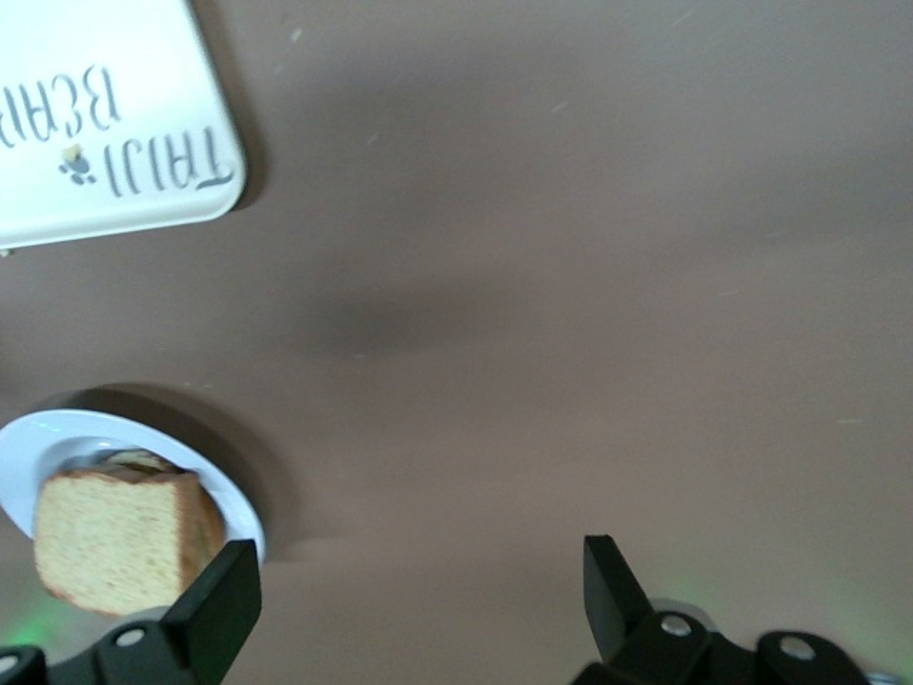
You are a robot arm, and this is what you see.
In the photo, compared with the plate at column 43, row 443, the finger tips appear lower.
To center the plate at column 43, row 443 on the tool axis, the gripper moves 30 cm to the left and 4 cm down.
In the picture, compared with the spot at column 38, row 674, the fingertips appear higher.
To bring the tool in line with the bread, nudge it left.
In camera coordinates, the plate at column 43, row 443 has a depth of 41 cm.
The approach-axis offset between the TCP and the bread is 23 cm.
